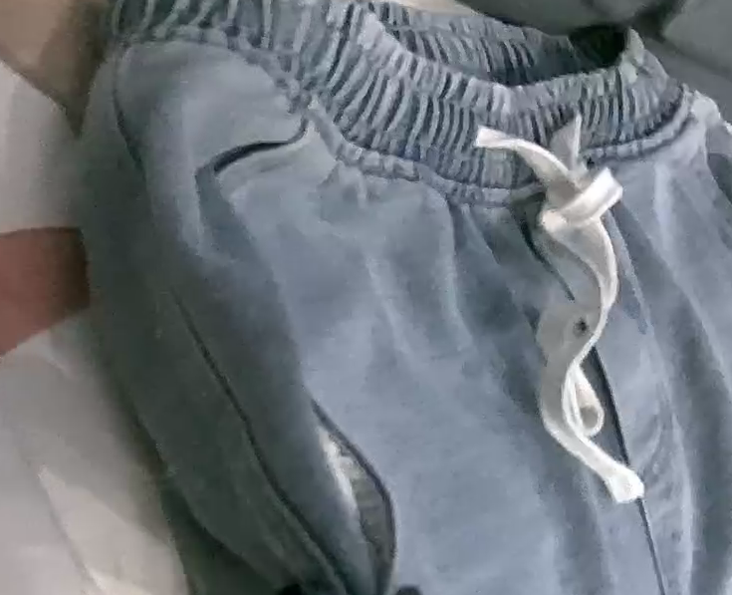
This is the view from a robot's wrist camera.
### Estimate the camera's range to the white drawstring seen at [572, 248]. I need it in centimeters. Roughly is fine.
About 25 centimetres

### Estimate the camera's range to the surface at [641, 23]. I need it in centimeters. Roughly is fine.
About 33 centimetres

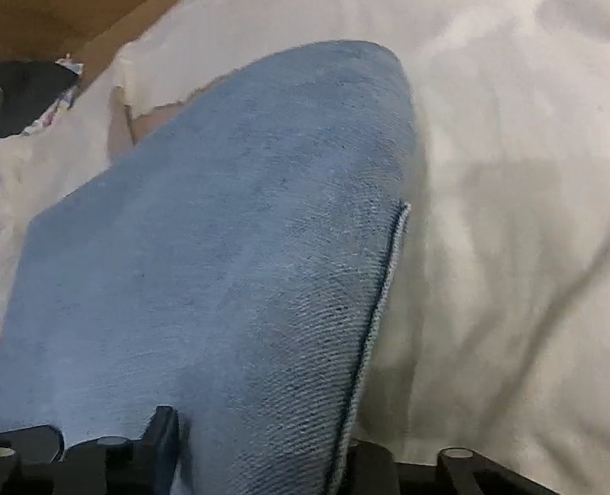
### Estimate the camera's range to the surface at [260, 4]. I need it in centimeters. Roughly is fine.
About 33 centimetres

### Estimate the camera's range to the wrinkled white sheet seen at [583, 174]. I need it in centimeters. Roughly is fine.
About 16 centimetres

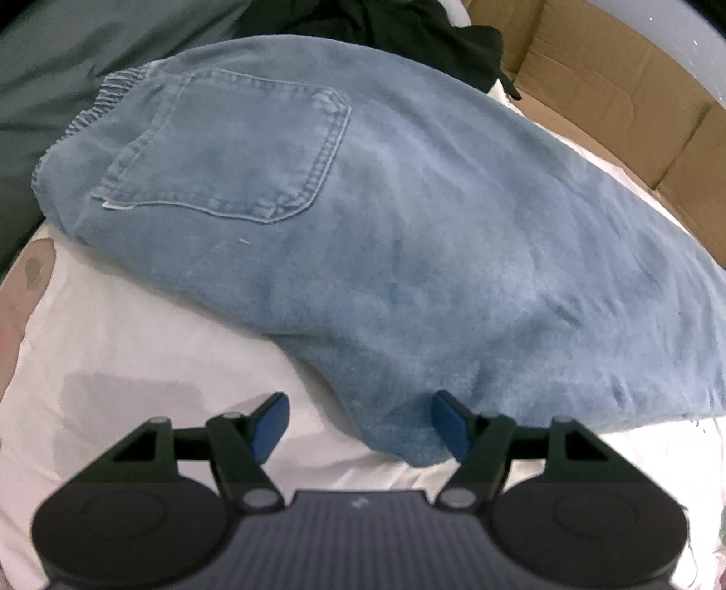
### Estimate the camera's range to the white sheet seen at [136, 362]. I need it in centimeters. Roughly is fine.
About 15 centimetres

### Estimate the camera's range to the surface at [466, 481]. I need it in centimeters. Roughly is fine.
About 6 centimetres

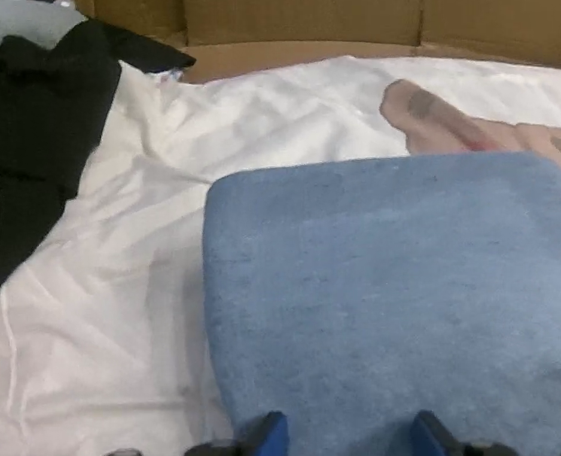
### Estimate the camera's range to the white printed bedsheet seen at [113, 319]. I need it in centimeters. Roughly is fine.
About 23 centimetres

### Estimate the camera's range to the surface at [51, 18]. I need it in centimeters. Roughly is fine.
About 34 centimetres

